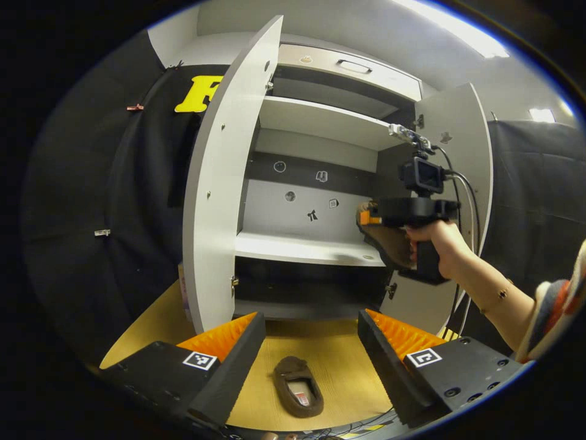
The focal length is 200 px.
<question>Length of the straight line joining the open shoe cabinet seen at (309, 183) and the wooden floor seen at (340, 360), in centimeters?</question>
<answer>Looks like 69.0 centimeters.</answer>
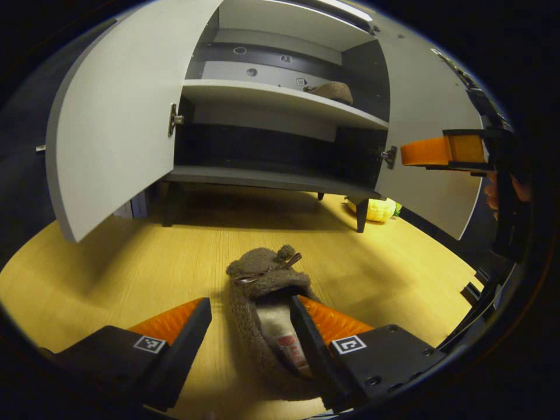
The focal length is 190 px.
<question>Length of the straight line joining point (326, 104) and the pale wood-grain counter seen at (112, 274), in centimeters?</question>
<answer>Looks like 49.0 centimeters.</answer>
